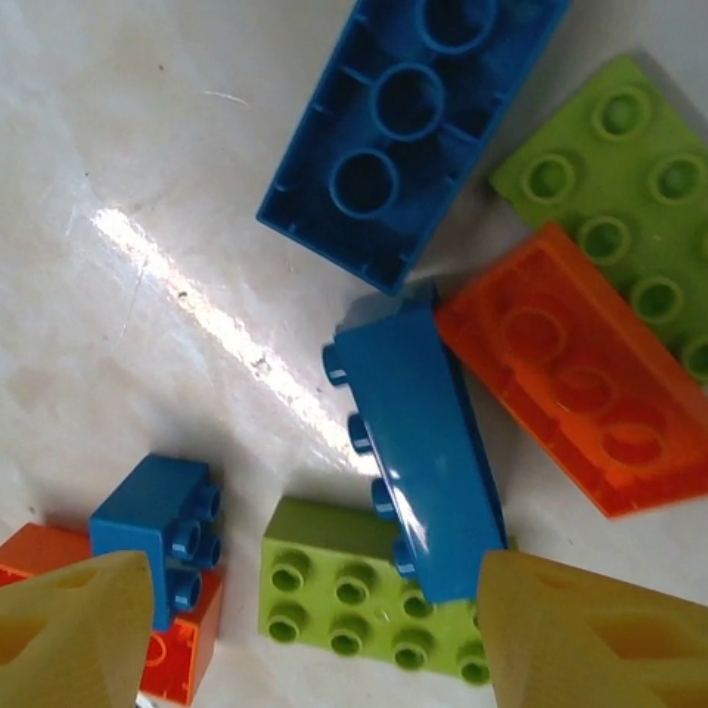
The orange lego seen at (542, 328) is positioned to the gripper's right.
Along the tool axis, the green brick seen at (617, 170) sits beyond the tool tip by 5 cm.
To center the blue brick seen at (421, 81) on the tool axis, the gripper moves 2 cm right and 7 cm up.
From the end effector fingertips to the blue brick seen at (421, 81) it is 9 cm.
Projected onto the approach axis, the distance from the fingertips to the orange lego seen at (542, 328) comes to 4 cm.
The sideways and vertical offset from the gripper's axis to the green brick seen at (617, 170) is 6 cm right and 6 cm up.
